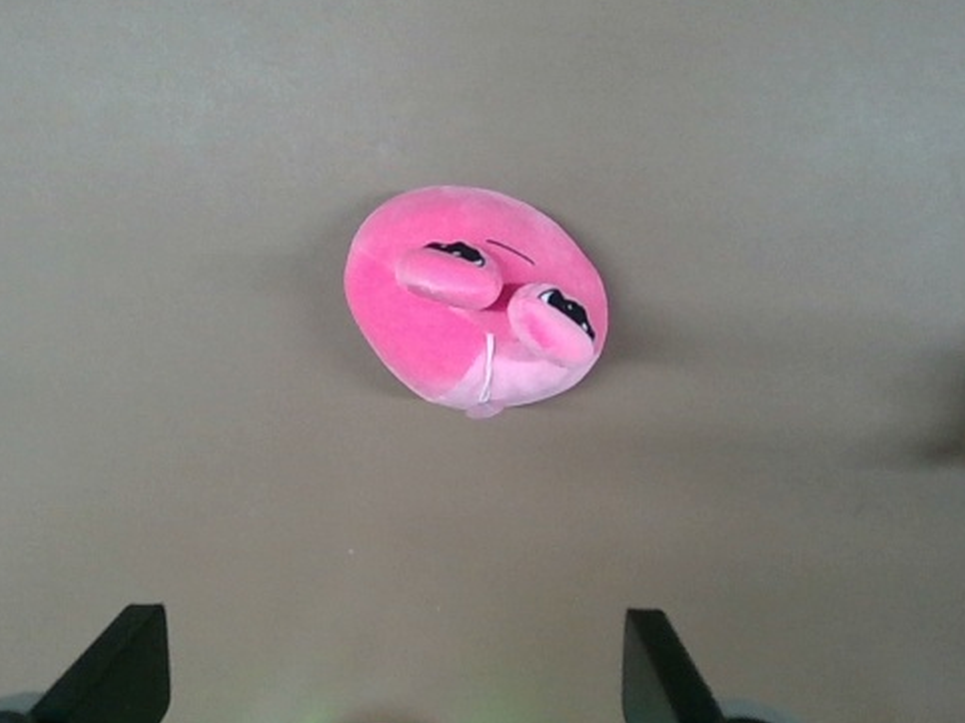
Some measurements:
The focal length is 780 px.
fingertip-to-pink toy at 472,296 lateral offset: right by 2.5 cm
remaining TCP advance to the pink toy at 472,296: 28.0 cm
